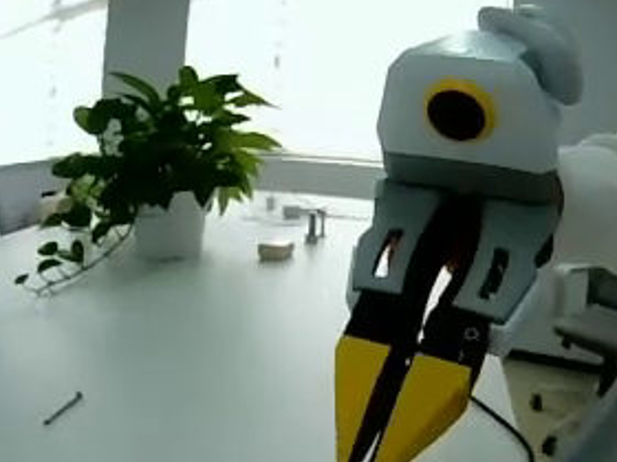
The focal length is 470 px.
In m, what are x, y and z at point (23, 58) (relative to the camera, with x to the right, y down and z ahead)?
(-2.204, -1.527, 3.043)

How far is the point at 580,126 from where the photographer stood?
202.0 centimetres

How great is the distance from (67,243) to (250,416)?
83.3cm

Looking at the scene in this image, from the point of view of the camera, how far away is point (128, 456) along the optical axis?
0.289 metres

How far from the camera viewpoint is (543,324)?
6.988 feet

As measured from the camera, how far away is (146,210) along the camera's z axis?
800 millimetres

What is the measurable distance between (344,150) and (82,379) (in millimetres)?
2163

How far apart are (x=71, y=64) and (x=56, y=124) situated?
451 mm

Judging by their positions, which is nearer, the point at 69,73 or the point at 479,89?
the point at 479,89

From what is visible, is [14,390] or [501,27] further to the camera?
[14,390]

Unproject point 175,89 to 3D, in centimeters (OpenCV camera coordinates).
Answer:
(-23.5, -26.7, 79.8)

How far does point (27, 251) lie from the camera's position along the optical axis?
91.1 centimetres

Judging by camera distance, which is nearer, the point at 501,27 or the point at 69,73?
the point at 501,27

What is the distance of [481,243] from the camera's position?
180 mm

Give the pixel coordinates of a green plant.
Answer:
[155,150]

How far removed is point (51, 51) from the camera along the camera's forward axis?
9.655 feet

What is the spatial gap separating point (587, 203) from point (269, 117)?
2398 mm

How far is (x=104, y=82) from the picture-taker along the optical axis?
8.975 feet
